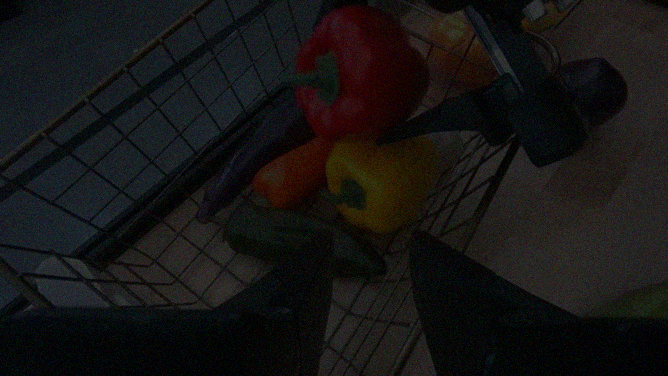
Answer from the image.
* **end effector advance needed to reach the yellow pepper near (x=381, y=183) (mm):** 124
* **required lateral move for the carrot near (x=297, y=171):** left
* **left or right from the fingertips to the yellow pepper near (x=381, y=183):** right
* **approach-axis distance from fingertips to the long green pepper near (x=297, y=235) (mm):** 128
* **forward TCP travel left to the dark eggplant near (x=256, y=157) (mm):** 183
